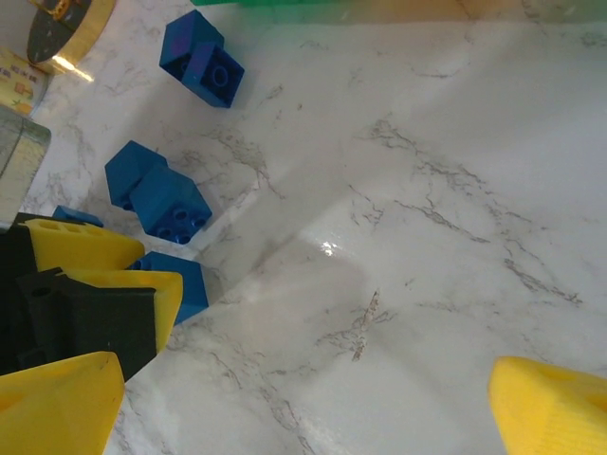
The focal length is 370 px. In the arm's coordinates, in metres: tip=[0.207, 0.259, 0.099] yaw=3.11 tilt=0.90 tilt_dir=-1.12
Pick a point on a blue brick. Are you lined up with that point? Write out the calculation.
Blue brick: pixel (136, 160)
Going straight down, the gripper lands at: (406, 369)
Error right in the image: about -0.166 m
Error up in the image: about 0.133 m
Image right, in the arm's axes = (cos(yaw), sin(yaw)) = (cos(3.11), sin(3.11)) = (-1.000, 0.032)
Image up, in the arm's axes = (-sin(yaw), cos(yaw)) = (-0.032, -1.000)
Move = error right * image right + error up * image up = -0.166 * (-1.000, 0.032) + 0.133 * (-0.032, -1.000) = (0.162, -0.138) m
New position = tip + move = (0.207, 0.259) + (0.162, -0.138) = (0.369, 0.121) m
Length of the move = sqrt(0.162^2 + (-0.138)^2) = 0.213 m
Lined up (within 0.02 m)? 0.213 >= 0.02, so no
